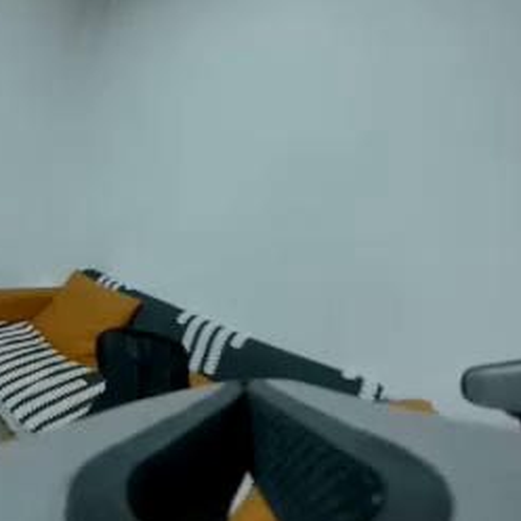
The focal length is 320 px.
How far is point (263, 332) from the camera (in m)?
1.08
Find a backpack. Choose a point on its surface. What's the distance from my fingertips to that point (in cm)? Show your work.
Where the fingertips would meet: pixel (249, 377), depth ≈ 11.0 cm
Backpack: pixel (143, 362), depth ≈ 66.3 cm
Ahead = object depth - fingertip depth = 66.3 - 11.0 = 55.3 cm
Right of the fingertips ≈ -19.4 cm
Down from the fingertips ≈ 23.9 cm
Straight-line distance = √(ahead² + right² + down²) = √(55.3² + (-19.4)² + 23.9²) = 63.3 cm
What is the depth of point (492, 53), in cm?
73.5
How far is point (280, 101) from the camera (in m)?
1.12
